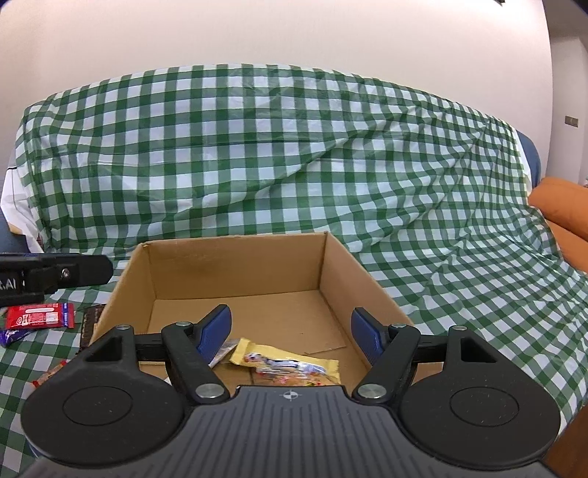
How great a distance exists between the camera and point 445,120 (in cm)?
70.6

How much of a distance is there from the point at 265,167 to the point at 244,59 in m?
0.333

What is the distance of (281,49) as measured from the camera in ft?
2.031

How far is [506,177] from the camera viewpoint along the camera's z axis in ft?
2.631

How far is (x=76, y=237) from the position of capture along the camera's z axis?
1.691 ft

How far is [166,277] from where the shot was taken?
38.0 centimetres

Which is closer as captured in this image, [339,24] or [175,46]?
[175,46]

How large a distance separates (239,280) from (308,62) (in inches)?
24.77

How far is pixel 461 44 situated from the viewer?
0.719 m

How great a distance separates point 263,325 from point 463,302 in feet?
1.301

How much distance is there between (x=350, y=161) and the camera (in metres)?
0.644

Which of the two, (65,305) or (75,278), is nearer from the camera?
(75,278)

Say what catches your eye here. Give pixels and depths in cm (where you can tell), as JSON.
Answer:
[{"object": "purple wrapper", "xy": [11, 336]}, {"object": "dark brown bar", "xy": [90, 323], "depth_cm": 33.8}, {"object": "yellow snack packet", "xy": [290, 361]}, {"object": "open cardboard box", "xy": [235, 264], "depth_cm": 39.7}, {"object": "red snack packet", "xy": [36, 316]}]

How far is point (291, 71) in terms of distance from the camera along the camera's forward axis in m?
0.582

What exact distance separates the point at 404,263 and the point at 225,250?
415mm

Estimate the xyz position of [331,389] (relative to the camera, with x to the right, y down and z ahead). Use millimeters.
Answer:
(9, 34, 58)

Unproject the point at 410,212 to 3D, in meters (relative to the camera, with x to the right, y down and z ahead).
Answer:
(0.296, -0.084, 0.635)

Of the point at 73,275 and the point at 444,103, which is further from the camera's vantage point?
the point at 444,103
